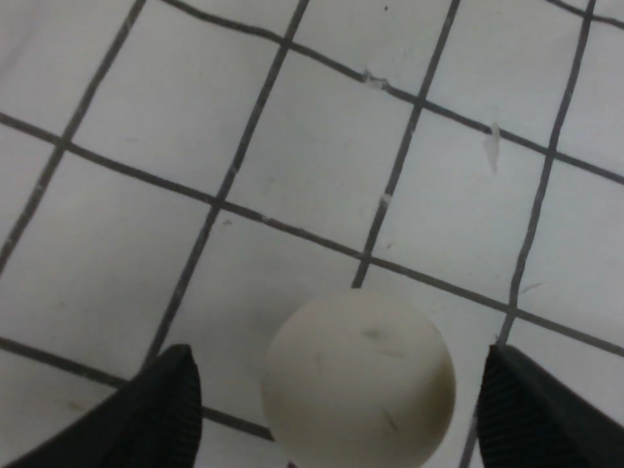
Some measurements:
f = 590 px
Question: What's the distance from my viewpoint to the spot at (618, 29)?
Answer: 190 millimetres.

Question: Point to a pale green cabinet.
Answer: No pale green cabinet in this image.

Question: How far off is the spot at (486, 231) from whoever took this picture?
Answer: 166 millimetres.

